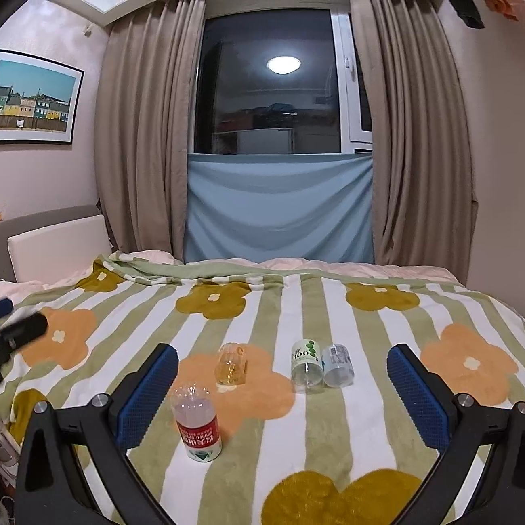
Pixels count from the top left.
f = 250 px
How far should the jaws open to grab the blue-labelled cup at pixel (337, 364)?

5.6 cm

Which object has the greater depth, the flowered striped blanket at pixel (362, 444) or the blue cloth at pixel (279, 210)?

the blue cloth

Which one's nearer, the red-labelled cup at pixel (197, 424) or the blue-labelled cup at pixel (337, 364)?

the red-labelled cup

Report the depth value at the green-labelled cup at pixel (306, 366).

43.4 cm

